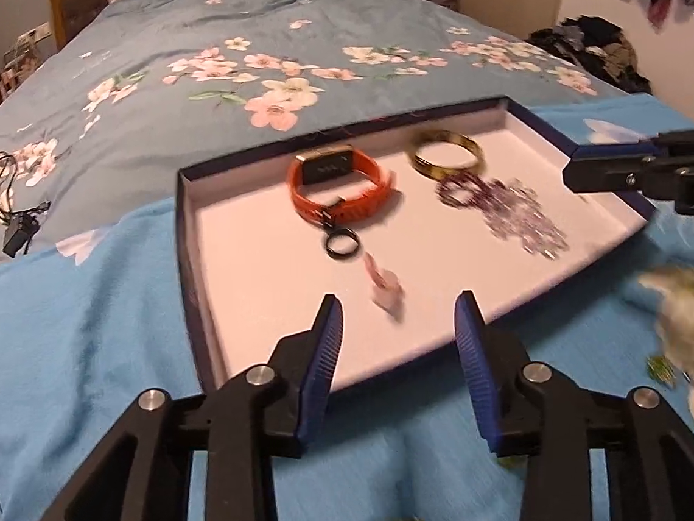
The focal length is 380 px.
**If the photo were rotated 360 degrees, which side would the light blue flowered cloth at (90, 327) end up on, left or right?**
left

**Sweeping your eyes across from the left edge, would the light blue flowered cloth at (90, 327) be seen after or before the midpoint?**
before

